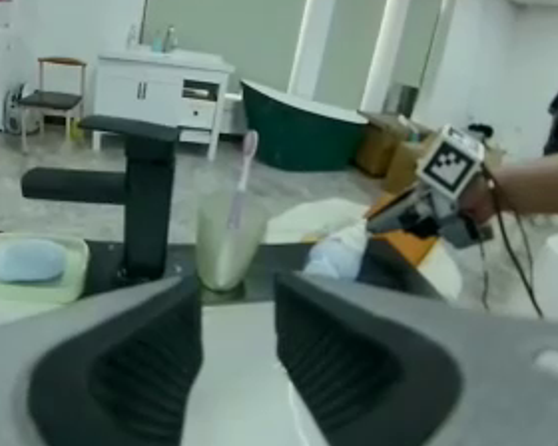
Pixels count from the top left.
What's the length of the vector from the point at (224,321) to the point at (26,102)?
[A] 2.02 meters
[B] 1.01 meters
[A] 2.02 meters
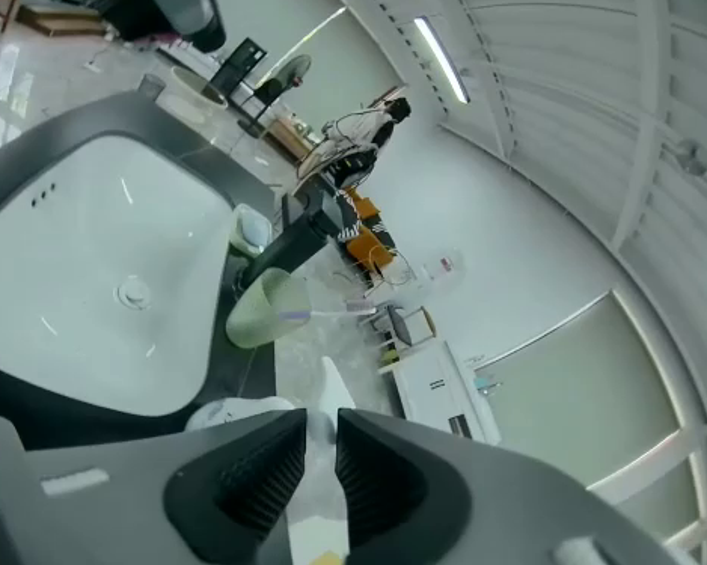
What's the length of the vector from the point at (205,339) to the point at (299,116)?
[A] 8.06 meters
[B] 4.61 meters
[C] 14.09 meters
[B] 4.61 meters
